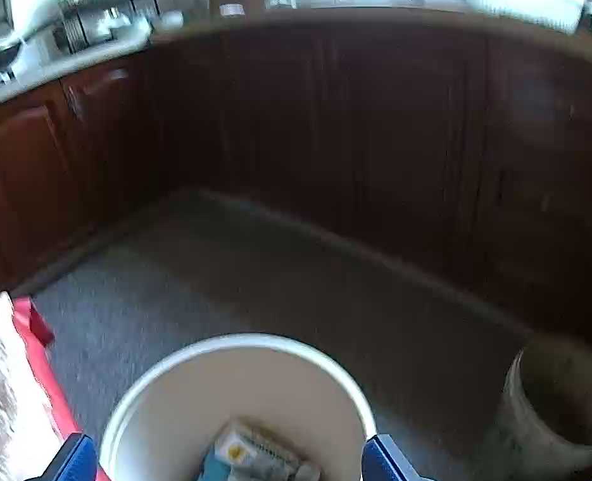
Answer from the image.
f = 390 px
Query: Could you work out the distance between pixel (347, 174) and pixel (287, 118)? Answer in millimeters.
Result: 255 millimeters
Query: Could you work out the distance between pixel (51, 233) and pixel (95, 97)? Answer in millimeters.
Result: 557 millimeters
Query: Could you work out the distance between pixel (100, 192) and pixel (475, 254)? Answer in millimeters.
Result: 1339 millimeters
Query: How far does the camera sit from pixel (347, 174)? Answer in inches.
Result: 46 inches
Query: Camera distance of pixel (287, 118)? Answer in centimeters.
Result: 118 centimeters
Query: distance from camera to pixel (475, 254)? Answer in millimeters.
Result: 990 millimeters
